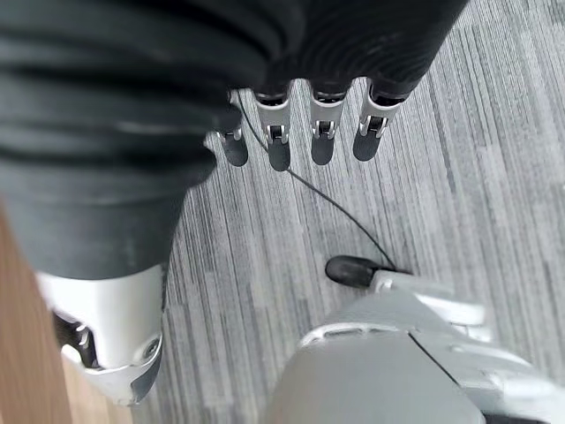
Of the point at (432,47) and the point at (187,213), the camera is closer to the point at (432,47).
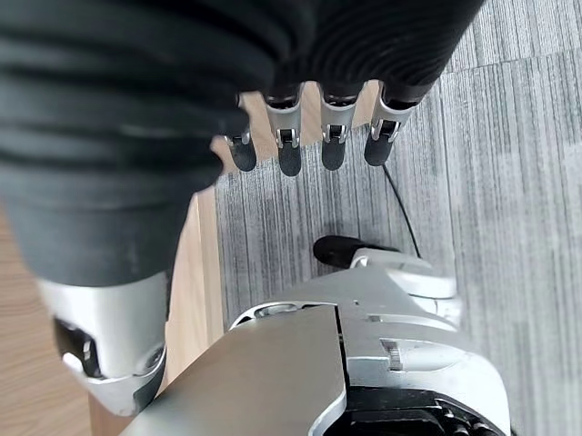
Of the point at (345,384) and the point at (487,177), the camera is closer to the point at (345,384).
